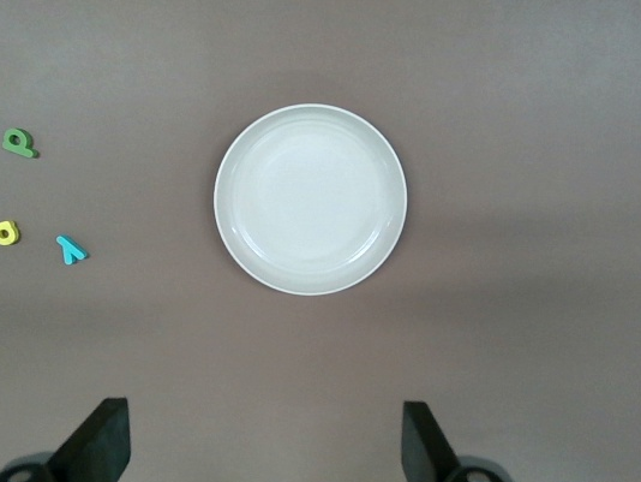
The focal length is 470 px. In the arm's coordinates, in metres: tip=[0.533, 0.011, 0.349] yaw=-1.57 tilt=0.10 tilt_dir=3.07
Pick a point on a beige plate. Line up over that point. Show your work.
Beige plate: pixel (310, 200)
Spot straight below the gripper: (289, 227)
Offset right in the picture ≈ 0.023 m
Offset up in the picture ≈ 0.029 m
Picture right, in the arm's axes = (cos(yaw), sin(yaw)) = (cos(-1.57), sin(-1.57)) = (0.001, -1.000)
Picture up, in the arm's axes = (-sin(yaw), cos(yaw)) = (1.000, 0.001)
Move = offset right × picture right + offset up × picture up = 0.023 × (0.001, -1.000) + 0.029 × (1.000, 0.001) = (0.029, -0.023) m
Goal = tip + move = (0.533, 0.011) + (0.029, -0.023) = (0.562, -0.012) m
Length of the move = √(0.029² + (-0.023)²) = 0.037 m
Already lined up (within 0.02 m)? 0.037 ≥ 0.02, so no
